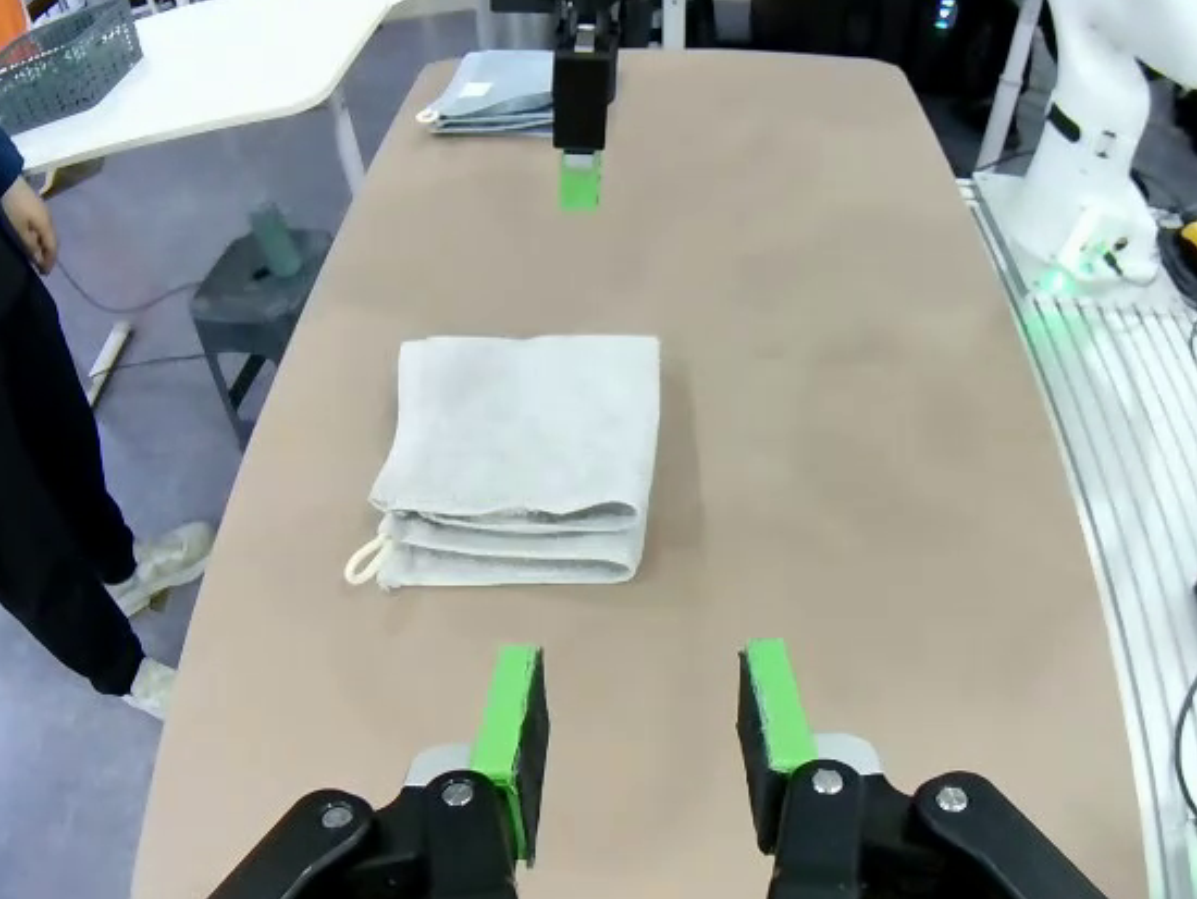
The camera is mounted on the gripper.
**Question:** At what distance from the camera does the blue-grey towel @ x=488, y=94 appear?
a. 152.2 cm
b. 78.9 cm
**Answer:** b.

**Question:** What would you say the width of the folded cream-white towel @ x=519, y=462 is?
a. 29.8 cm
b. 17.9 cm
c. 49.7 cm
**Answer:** b.

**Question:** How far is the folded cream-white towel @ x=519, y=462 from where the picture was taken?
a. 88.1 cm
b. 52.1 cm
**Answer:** b.

